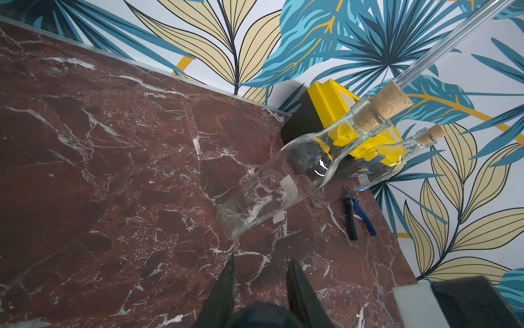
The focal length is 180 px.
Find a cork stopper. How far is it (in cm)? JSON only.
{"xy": [390, 101], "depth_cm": 13.2}
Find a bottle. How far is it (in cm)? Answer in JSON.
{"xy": [301, 167], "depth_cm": 17.8}
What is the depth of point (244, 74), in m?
0.489
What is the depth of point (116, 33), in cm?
34.1
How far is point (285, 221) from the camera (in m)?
0.383
